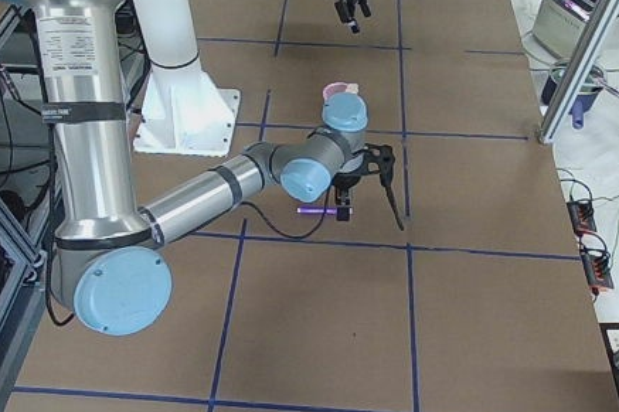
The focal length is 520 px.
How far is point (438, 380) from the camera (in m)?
1.053
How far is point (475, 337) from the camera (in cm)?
110.3
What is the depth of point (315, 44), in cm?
171.0
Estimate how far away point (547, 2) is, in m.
1.788
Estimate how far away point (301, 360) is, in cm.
106.9
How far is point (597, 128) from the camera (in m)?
1.633
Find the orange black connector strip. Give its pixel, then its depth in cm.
(598, 265), 128.1 cm
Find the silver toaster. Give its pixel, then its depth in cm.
(565, 7), 175.0 cm
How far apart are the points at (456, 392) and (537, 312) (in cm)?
27.3
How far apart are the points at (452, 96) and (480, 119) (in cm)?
12.2
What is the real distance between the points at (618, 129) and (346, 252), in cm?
104.0
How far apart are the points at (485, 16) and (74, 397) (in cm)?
172.1
